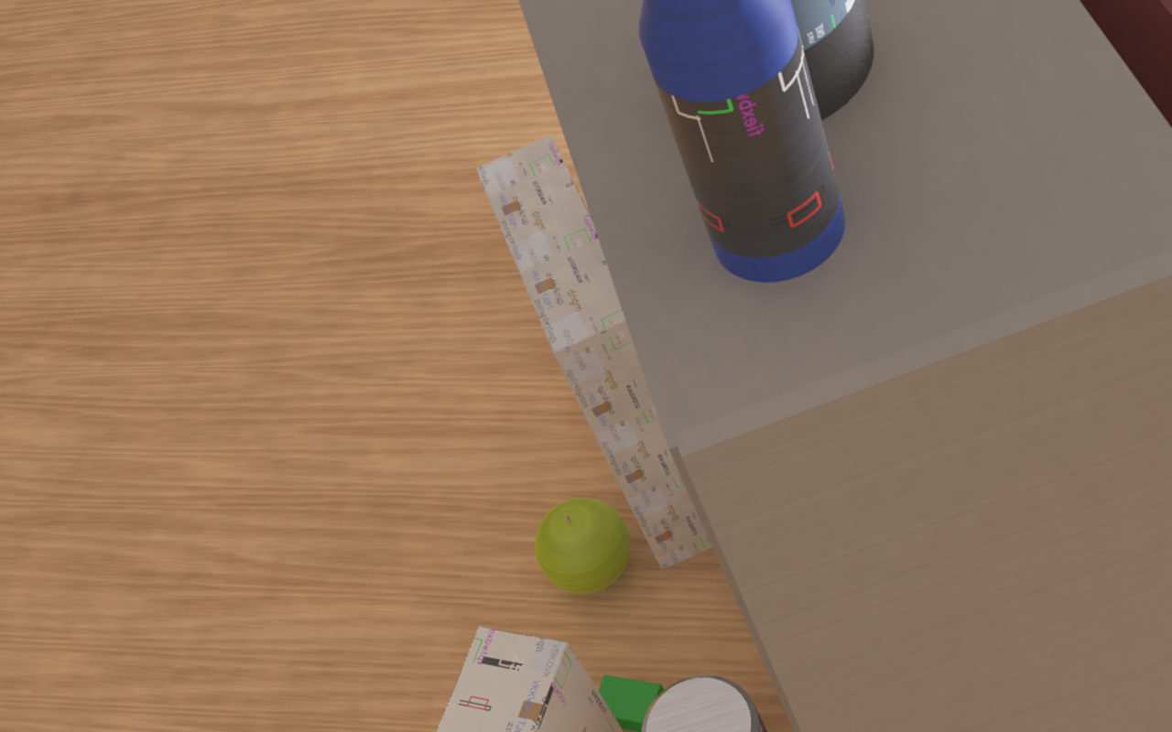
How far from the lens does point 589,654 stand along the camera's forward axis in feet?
3.91

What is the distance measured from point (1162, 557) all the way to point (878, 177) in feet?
0.74

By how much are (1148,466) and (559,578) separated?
0.58 meters

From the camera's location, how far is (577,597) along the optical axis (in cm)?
122.4

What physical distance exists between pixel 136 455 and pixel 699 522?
1.775 feet

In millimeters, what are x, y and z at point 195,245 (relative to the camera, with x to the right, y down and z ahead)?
(-377, -116, 1595)

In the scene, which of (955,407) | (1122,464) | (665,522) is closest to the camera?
(955,407)

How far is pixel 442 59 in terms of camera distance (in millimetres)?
1659

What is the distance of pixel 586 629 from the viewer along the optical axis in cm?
120.5

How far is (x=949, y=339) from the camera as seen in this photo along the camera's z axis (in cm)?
60.2

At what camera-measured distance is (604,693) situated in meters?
1.15

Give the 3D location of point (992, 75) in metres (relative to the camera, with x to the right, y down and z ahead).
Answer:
(0.167, -0.119, 0.677)

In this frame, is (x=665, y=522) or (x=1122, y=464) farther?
(x=665, y=522)

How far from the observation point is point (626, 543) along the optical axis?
1197 mm

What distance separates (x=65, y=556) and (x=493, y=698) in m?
0.56

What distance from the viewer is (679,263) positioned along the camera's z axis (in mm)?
664

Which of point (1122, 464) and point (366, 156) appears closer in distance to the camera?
point (1122, 464)
